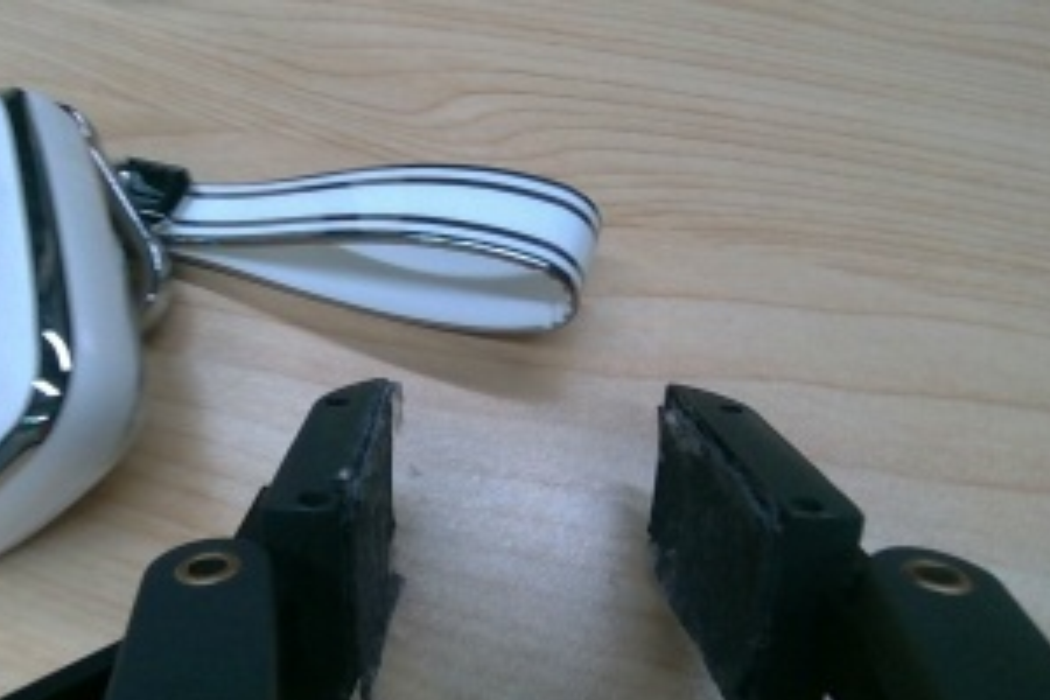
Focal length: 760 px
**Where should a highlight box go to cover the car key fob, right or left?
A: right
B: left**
B: left

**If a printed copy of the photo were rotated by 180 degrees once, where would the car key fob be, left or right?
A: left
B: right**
B: right

